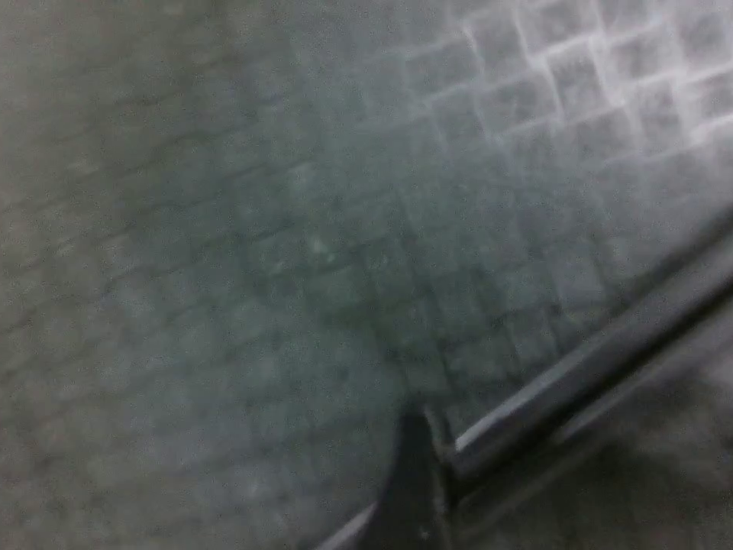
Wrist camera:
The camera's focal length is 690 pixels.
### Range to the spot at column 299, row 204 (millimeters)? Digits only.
141

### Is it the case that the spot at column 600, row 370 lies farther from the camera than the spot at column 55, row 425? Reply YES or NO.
NO

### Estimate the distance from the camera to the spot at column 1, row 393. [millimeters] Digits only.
161

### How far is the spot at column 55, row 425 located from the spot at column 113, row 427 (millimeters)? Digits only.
15

